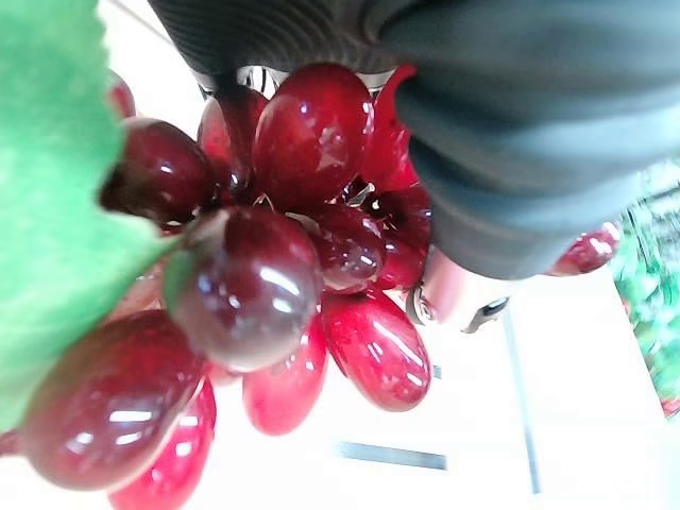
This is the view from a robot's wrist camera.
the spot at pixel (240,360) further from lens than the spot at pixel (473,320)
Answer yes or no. No.
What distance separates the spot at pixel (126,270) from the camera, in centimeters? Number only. 6.4
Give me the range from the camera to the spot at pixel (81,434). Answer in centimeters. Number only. 5.4
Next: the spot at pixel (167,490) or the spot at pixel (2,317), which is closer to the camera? spot at pixel (2,317)
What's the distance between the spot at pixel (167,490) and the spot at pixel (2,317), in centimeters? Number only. 4.9
